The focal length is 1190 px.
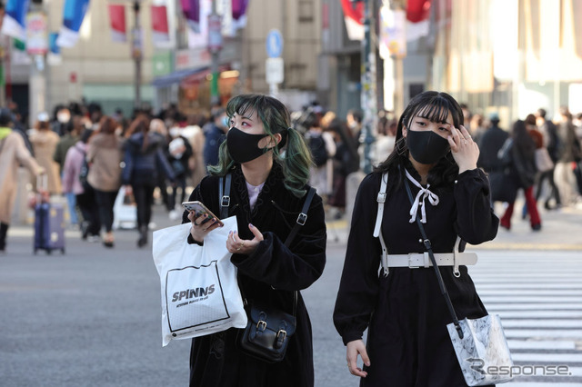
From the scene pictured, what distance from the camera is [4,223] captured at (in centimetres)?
1661

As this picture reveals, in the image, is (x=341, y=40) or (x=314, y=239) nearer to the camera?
(x=314, y=239)

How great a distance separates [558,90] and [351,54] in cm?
1589

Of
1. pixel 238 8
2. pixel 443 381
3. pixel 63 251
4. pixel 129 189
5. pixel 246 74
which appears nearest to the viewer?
pixel 443 381

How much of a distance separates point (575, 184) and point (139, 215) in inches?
504

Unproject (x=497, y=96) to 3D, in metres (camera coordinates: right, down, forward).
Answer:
(5.87, -2.75, 33.69)

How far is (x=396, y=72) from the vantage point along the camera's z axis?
136 feet

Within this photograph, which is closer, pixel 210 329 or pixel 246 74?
pixel 210 329

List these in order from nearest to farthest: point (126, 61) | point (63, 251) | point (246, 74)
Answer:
point (63, 251) < point (246, 74) < point (126, 61)

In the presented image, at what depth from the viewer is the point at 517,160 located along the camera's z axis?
19.1m

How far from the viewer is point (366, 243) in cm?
448

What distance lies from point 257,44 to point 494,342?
45.2 metres

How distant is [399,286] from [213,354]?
0.80m

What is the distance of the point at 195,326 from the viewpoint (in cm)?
452

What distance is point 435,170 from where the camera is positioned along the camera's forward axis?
4.54 metres

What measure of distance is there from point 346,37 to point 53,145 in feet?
74.5

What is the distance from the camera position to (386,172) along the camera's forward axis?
180 inches

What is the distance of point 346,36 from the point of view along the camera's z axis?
150 ft

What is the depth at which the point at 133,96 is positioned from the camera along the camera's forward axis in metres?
73.6

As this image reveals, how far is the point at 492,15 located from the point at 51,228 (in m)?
20.8

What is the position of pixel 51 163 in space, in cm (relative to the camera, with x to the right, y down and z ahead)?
(-503, -62, 2494)

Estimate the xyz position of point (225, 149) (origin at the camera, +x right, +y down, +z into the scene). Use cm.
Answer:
(-27, -18, 482)

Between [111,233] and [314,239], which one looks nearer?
[314,239]
